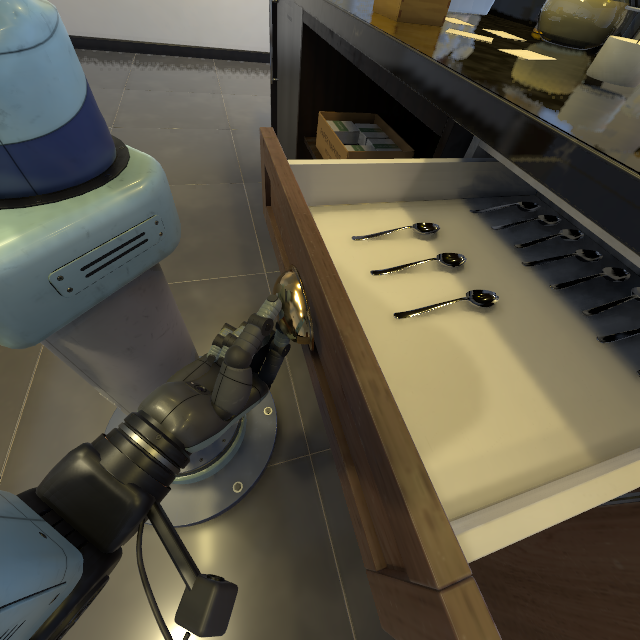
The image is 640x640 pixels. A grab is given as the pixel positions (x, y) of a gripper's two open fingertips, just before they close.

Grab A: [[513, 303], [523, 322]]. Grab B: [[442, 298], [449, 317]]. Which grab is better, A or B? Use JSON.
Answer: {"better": "B", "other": "misses"}

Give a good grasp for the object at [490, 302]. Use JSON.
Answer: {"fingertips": [[449, 296], [460, 314]]}

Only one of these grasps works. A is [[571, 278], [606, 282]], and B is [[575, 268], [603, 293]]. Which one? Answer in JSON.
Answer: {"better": "B", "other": "finger_hits_object"}

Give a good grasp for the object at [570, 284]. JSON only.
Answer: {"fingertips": [[577, 274], [594, 288]]}

